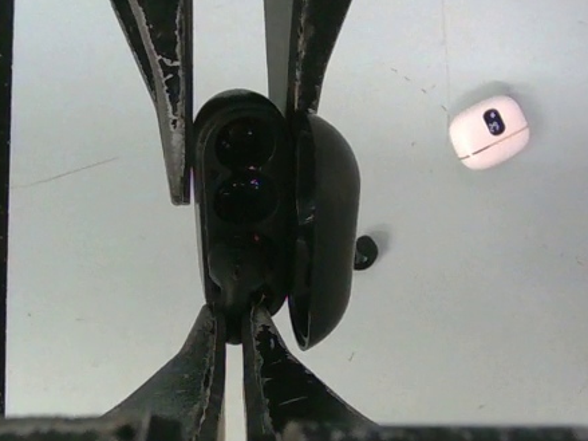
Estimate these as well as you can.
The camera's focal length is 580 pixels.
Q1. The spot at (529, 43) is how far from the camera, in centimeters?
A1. Close to 45.1 cm.

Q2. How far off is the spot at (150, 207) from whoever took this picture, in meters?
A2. I'd say 0.395 m.

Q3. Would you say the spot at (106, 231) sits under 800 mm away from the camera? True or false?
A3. true

